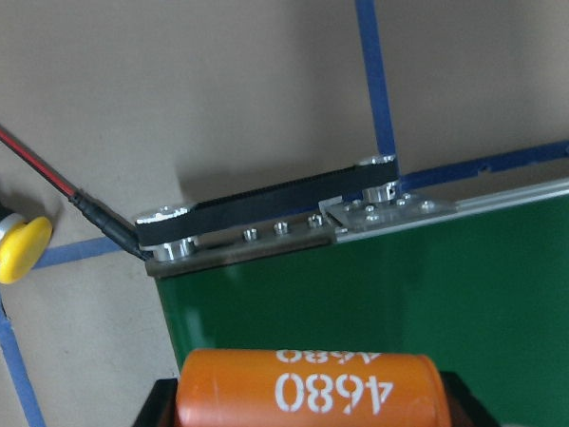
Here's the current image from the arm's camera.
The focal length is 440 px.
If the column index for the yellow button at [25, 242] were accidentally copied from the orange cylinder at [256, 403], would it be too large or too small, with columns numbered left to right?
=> too large
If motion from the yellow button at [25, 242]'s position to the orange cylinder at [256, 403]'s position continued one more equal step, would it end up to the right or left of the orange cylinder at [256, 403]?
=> right
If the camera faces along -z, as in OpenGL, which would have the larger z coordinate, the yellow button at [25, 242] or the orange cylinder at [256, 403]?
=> the orange cylinder
